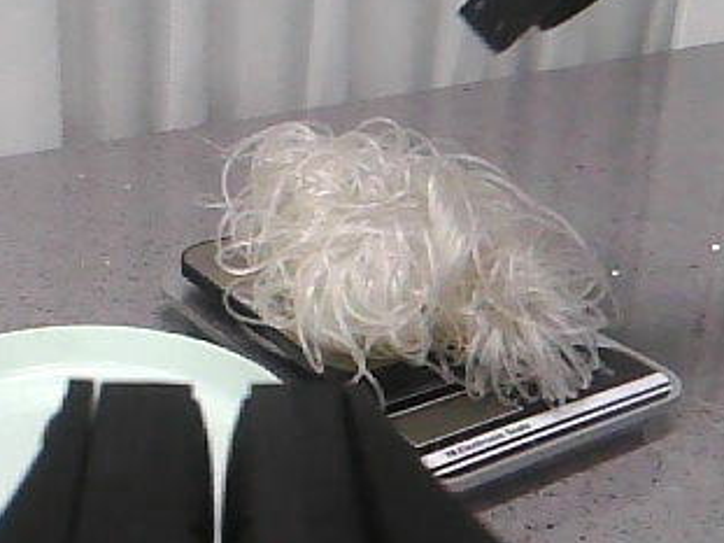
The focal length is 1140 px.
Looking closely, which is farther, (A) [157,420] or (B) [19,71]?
(B) [19,71]

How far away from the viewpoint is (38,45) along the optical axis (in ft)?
2.487

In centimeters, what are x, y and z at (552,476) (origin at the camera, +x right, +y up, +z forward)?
(7.3, -7.9, 46.3)

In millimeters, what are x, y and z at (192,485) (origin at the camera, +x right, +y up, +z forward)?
(-14, -18, 97)

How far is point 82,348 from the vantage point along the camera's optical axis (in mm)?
494

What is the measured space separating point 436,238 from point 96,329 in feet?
0.516

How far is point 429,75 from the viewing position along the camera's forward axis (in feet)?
3.301

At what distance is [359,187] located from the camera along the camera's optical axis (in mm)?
483

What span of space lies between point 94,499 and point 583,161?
0.763 m

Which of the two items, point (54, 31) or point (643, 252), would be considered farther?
point (54, 31)

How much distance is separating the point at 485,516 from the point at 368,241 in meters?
0.110

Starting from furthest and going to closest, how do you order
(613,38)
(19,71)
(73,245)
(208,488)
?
1. (613,38)
2. (19,71)
3. (73,245)
4. (208,488)

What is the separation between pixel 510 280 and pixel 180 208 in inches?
11.78

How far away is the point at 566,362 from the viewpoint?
472 millimetres

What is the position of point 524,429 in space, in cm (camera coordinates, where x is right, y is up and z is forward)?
(6.1, -6.0, 45.3)

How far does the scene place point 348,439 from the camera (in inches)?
4.24

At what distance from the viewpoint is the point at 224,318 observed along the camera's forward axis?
0.514m

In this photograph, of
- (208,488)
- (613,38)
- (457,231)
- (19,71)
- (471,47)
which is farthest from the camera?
(613,38)

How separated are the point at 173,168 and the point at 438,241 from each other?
35.7 cm

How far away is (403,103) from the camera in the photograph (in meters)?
0.948

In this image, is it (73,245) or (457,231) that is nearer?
(457,231)

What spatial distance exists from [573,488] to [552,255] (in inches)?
3.55

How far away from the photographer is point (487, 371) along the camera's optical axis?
0.461 m
